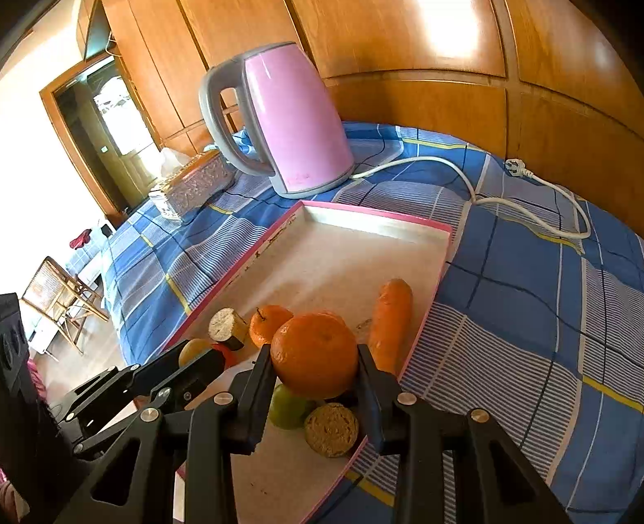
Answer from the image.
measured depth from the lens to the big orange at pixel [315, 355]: 95 millimetres
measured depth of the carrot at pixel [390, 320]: 163 millimetres
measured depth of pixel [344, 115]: 476 millimetres
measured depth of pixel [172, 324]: 261 millimetres
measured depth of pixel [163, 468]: 42 millimetres
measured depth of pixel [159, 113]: 896 millimetres
